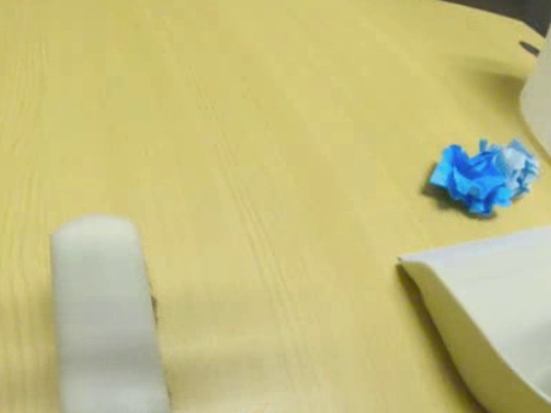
<question>How much farther into the scene does the blue wad at [481, 176] lie than the spot at pixel [4, 292] (cm)?</question>
<answer>10.8</answer>
<question>Camera distance of the spot at pixel [93, 185] (cm)?</question>
<answer>24.3</answer>
<question>Camera-to-white small broom at [107, 336] range (cm)?</question>
<answer>12.4</answer>
